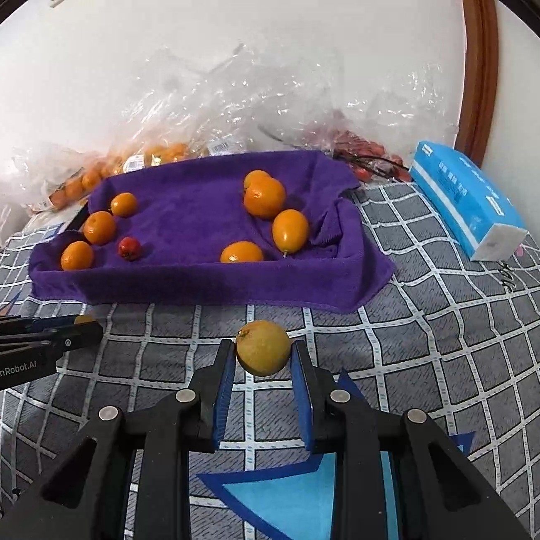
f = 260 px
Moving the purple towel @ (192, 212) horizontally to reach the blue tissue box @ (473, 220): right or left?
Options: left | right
right
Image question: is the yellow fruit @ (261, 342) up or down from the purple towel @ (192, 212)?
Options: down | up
down
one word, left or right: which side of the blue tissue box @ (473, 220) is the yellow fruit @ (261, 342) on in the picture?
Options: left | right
left
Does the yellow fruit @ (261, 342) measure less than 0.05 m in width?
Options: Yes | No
Yes
